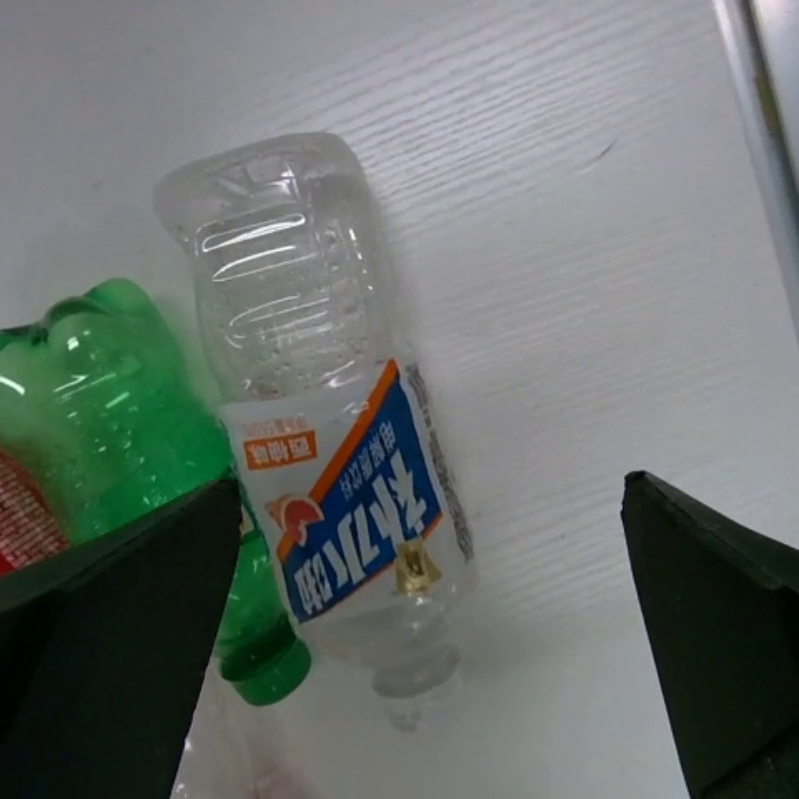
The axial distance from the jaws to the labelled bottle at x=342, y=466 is 2.5 cm.
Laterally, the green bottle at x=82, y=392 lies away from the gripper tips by 10.3 cm to the left.
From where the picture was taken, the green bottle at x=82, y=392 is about 19.1 cm away.
